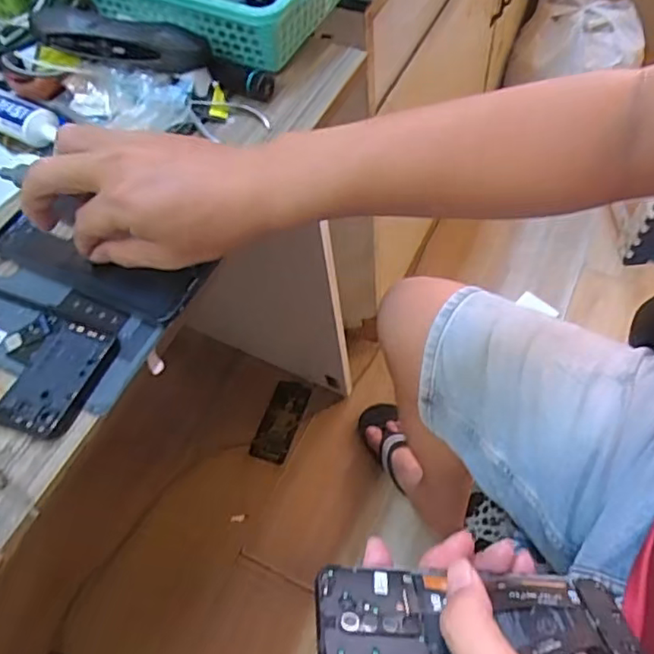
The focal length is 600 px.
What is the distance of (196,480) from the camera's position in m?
1.079

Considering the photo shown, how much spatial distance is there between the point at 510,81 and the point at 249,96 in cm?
106.0

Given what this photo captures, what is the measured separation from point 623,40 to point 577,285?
585 millimetres

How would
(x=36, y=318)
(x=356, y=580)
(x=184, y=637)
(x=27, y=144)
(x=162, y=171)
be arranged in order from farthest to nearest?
1. (x=184, y=637)
2. (x=27, y=144)
3. (x=36, y=318)
4. (x=162, y=171)
5. (x=356, y=580)

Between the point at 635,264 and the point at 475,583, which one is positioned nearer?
the point at 475,583

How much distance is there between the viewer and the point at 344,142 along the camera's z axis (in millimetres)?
362

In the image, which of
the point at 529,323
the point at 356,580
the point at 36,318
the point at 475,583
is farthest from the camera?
the point at 529,323

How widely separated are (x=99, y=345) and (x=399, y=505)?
0.761 m

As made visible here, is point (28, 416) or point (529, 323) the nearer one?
point (28, 416)

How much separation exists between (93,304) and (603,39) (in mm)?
1352

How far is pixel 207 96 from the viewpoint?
0.501m

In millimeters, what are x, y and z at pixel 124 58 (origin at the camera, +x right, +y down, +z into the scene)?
(-164, -220, 489)

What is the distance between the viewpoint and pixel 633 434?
481 millimetres

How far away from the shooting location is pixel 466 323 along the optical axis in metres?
0.587

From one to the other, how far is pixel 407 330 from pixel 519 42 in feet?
3.230

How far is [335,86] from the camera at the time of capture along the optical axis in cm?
49.8

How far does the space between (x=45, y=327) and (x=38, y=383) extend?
0.042 metres

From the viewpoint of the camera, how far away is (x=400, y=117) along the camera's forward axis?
37.1 centimetres

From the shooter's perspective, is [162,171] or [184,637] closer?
[162,171]

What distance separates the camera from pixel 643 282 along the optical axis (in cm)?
122.9

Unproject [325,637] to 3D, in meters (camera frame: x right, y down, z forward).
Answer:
(0.000, 0.139, 0.276)

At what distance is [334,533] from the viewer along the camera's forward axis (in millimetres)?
1051

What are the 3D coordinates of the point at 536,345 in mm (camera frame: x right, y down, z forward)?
(198, 17, 553)
